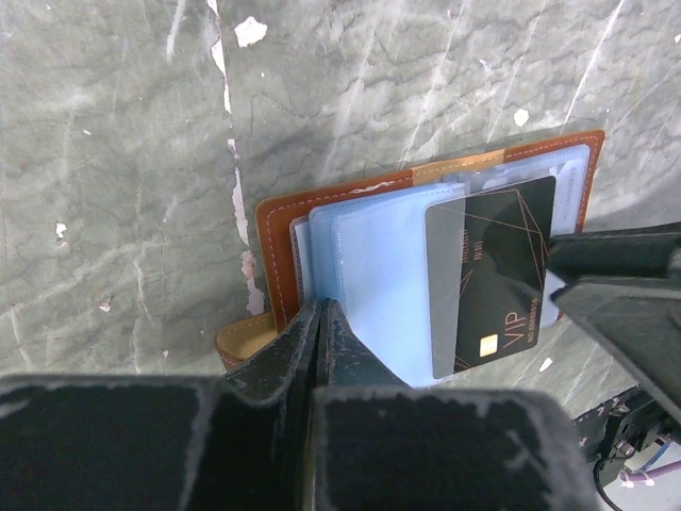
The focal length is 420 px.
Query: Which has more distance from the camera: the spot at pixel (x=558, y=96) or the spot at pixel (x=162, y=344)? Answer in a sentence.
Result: It's the spot at pixel (x=558, y=96).
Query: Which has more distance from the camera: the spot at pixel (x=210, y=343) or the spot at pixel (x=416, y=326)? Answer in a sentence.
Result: It's the spot at pixel (x=416, y=326).
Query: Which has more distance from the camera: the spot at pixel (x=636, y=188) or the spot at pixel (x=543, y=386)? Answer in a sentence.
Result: It's the spot at pixel (x=543, y=386).
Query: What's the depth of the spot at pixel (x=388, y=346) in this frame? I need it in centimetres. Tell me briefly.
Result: 16.4cm, roughly.
